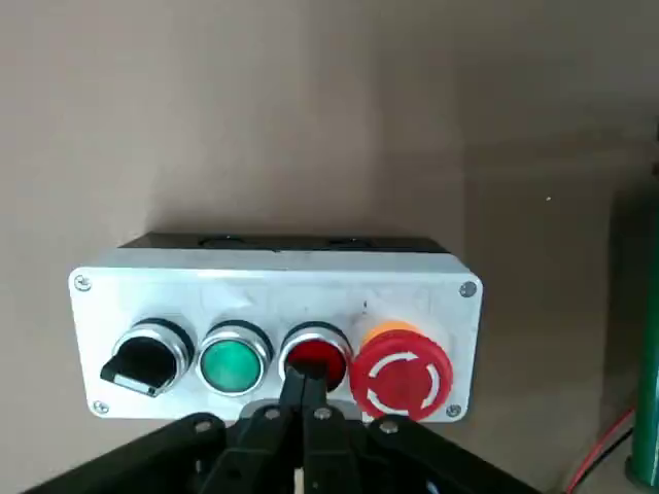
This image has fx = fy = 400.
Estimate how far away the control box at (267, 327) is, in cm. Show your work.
Physical size ~ 16.9 cm
Edge pixels: (75, 324), (477, 332)
Apparent size = sqrt((477 - 75)**2 + (332 - 324)**2) = 402 px
Distance from the camera = focal length * physical size / apparent size = 400 * 16.9 / 402 = 16.8 cm
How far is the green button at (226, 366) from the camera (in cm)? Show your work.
Physical size ~ 2.3 cm
Edge pixels: (201, 366), (259, 366)
Apparent size = 259 - 201 = 58 px
Distance from the camera = focal length * physical size / apparent size = 400 * 2.3 / 58 = 15.9 cm
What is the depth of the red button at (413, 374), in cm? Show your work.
Physical size ~ 3.8 cm
Edge pixels: (350, 371), (452, 376)
Apparent size = sqrt((452 - 350)**2 + (376 - 371)**2) = 102 px
Distance from the camera = focal length * physical size / apparent size = 400 * 3.8 / 102 = 14.9 cm
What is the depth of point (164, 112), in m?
0.207
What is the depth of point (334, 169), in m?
0.215
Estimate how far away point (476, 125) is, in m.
0.210
